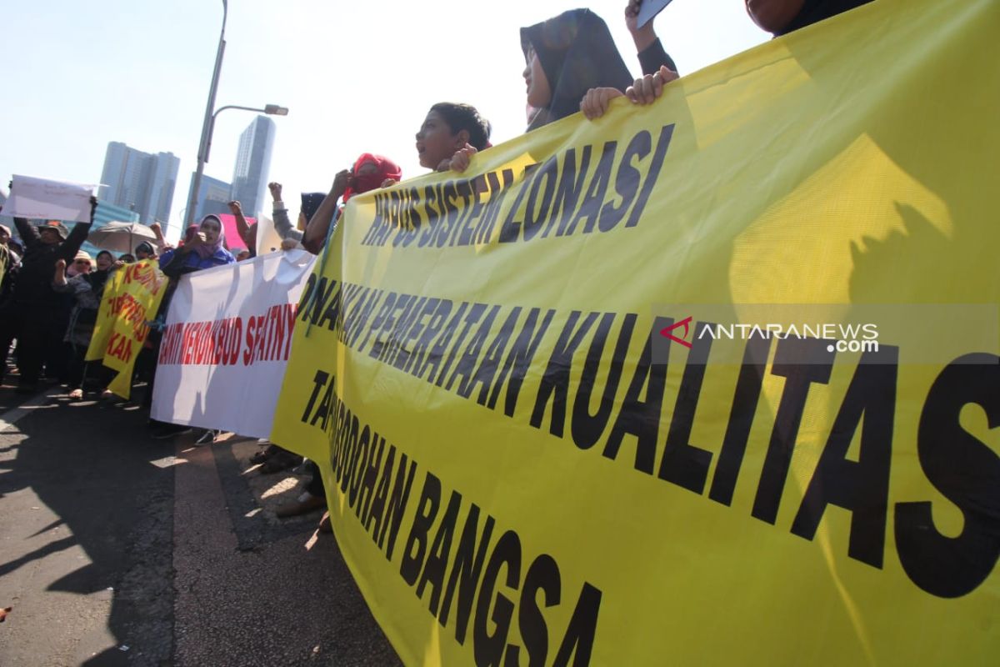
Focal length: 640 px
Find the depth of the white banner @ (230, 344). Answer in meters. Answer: 3.62 m
